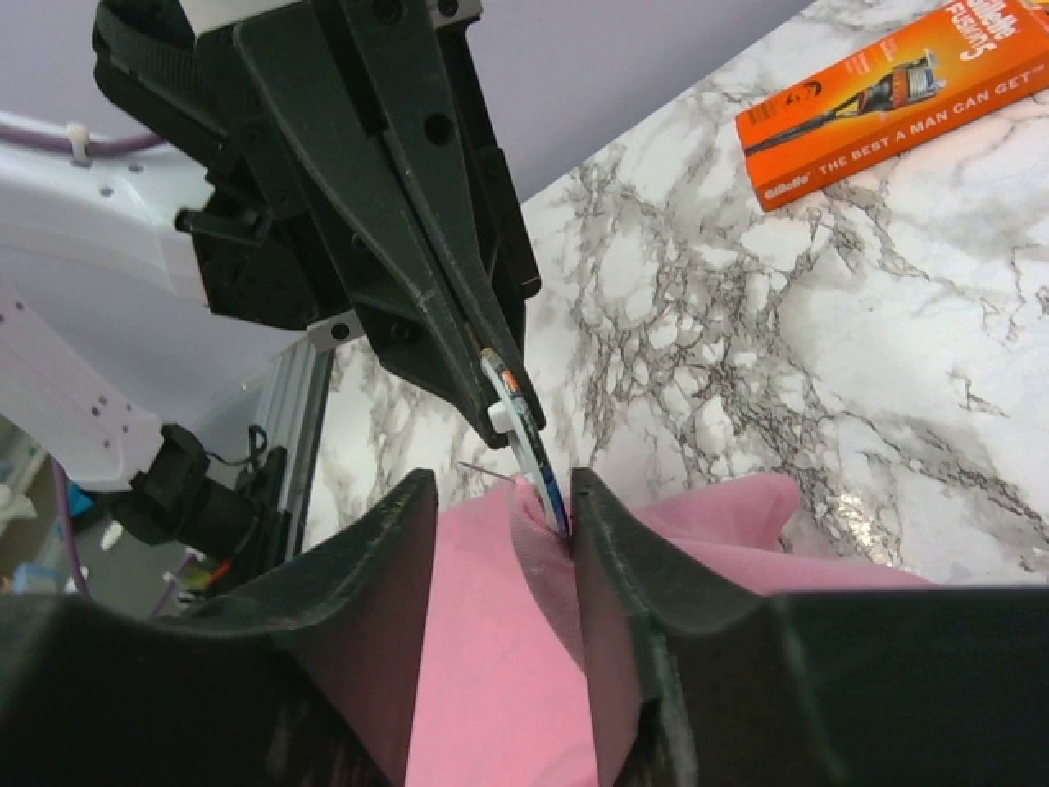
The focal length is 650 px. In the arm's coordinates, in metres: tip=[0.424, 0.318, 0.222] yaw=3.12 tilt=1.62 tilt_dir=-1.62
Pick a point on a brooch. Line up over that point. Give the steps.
Brooch: pixel (528, 423)
Going straight down, the gripper lands at: (768, 716)
Offset right in the picture: about 0.017 m, after correcting for the viewing angle (in raw pixels, the point is left of the landing spot)
Offset up in the picture: about -0.002 m
Picture right, in the arm's axes = (cos(yaw), sin(yaw)) = (cos(3.12), sin(3.12)) = (-1.000, 0.022)
Picture up, in the arm's axes = (-sin(yaw), cos(yaw)) = (-0.022, -1.000)
Move = offset right * picture right + offset up * picture up = 0.017 * (-1.000, 0.022) + (-0.002) * (-0.022, -1.000) = (-0.017, 0.002) m
New position = tip + move = (0.424, 0.318) + (-0.017, 0.002) = (0.407, 0.320) m
Length of the move = sqrt((-0.017)^2 + 0.002^2) = 0.017 m
Lined up before moving (within 0.02 m)? 0.017 < 0.02, so yes
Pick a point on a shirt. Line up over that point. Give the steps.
Shirt: pixel (477, 658)
Going straight down, the gripper lands at: (768, 716)
Offset right in the picture: about -0.160 m
Offset up in the picture: about 0.061 m
Picture right, in the arm's axes = (cos(yaw), sin(yaw)) = (cos(3.12), sin(3.12)) = (-1.000, 0.022)
Picture up, in the arm's axes = (-sin(yaw), cos(yaw)) = (-0.022, -1.000)
Move = offset right * picture right + offset up * picture up = -0.160 * (-1.000, 0.022) + 0.061 * (-0.022, -1.000) = (0.159, -0.065) m
New position = tip + move = (0.424, 0.318) + (0.159, -0.065) = (0.583, 0.253) m
Length of the move = sqrt(0.159^2 + (-0.065)^2) = 0.172 m
Lined up before moving (within 0.02 m)? 0.172 >= 0.02, so no
